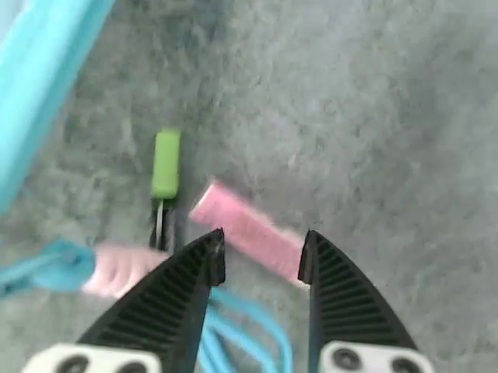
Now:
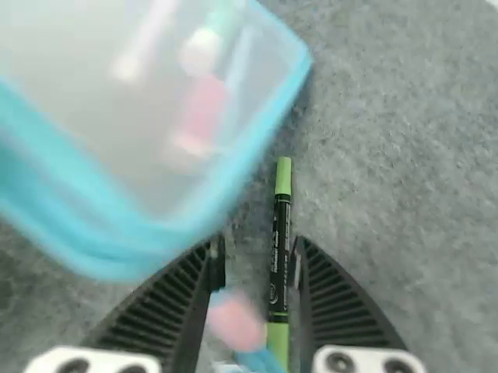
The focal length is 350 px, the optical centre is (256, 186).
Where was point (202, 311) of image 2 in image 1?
on the gripper
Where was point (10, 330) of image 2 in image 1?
out of view
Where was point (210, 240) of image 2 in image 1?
on the gripper
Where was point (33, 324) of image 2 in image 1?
out of view
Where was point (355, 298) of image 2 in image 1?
on the gripper
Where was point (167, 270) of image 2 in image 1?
on the gripper
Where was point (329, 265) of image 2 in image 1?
on the gripper
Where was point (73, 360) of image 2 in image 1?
on the gripper
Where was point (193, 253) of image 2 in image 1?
on the gripper
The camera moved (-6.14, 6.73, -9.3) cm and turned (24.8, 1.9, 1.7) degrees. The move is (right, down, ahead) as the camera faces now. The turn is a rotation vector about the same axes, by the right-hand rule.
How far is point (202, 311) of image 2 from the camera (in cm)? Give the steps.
Same point in image 1: it moves with the camera, so can't triangulate
Depth ≈ 10.9 cm
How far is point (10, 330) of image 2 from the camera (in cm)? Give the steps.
Same point in image 1: out of view, so can't triangulate
Depth ≈ 18.0 cm
